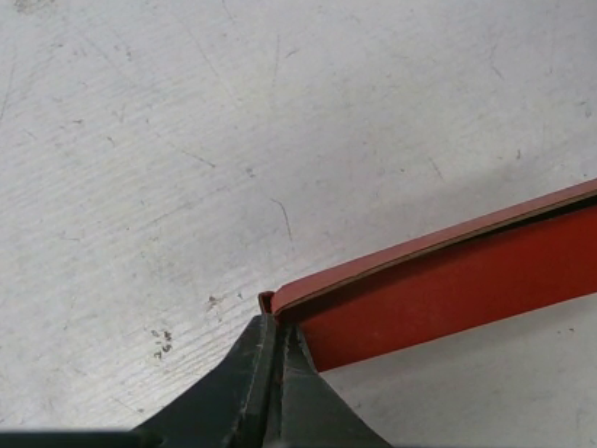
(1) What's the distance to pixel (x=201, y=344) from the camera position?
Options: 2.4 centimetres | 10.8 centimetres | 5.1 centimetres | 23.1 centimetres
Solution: 23.1 centimetres
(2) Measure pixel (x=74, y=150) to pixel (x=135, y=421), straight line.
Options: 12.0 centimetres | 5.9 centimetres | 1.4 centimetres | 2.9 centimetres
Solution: 12.0 centimetres
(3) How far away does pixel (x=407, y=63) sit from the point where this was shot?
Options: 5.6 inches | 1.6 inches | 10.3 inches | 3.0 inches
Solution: 10.3 inches
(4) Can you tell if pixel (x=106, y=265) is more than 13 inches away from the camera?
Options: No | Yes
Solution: No
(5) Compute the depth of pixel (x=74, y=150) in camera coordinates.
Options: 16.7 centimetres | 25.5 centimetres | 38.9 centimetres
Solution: 25.5 centimetres
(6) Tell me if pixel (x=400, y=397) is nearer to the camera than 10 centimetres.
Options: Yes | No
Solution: No
